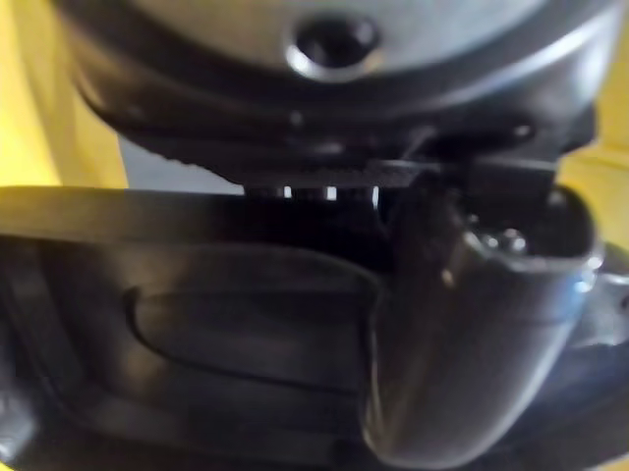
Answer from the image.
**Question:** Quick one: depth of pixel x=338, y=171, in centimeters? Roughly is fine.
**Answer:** 6 cm.

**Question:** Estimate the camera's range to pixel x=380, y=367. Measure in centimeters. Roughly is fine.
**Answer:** 7 cm.

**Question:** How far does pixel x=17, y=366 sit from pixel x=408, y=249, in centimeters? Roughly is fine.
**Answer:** 19 cm.

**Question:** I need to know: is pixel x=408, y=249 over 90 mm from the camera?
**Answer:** Nope.

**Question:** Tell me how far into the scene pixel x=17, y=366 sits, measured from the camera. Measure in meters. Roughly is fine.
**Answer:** 0.14 m.

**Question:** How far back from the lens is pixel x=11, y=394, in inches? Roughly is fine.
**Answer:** 5 in.

